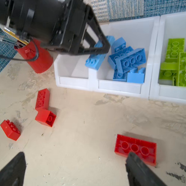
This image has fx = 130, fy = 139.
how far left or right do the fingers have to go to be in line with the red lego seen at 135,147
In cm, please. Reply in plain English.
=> 10.5 centimeters right or so.
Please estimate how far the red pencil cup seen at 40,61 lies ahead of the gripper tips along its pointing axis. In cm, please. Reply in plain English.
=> I'd say 39.5 centimeters.
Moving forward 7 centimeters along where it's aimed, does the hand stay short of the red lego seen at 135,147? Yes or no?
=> Yes
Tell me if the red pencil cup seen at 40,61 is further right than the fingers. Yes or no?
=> No
